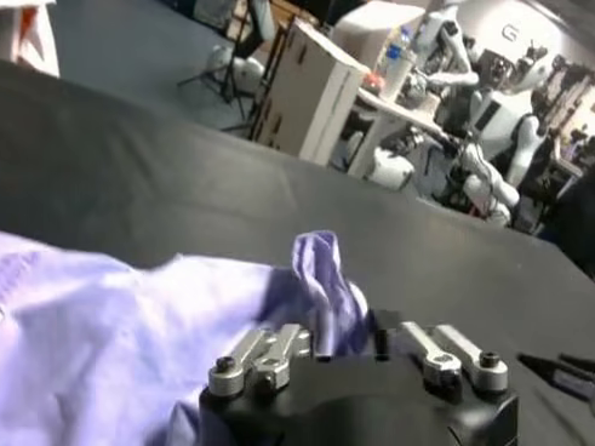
The z-distance from the camera to the surface at column 51, row 103 is 0.459 m.
Along the camera's viewing axis, the surface at column 445, row 423 is 0.129 m out.
The z-distance from the camera to the surface at column 550, row 409 is 0.363 m.
The depth of the surface at column 488, row 36 is 5.736 m.
